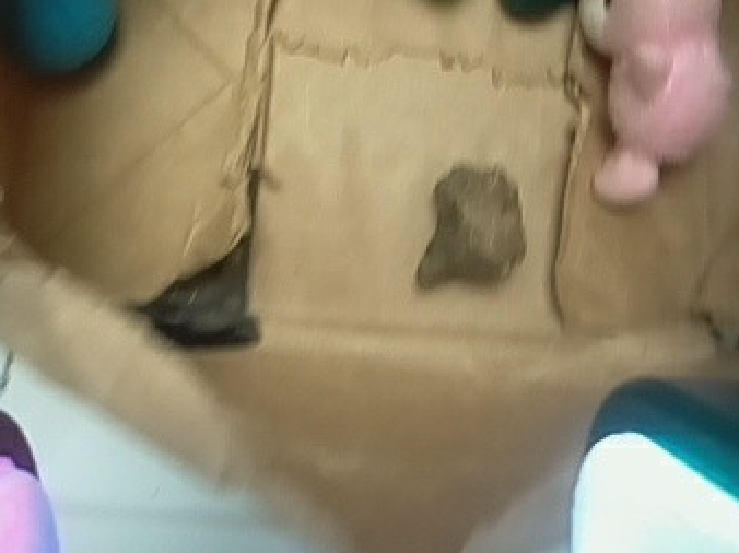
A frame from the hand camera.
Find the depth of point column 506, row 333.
0.251m
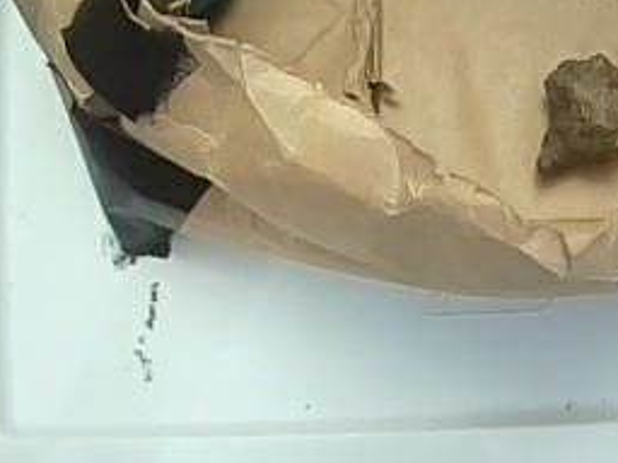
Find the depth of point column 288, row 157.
0.170m
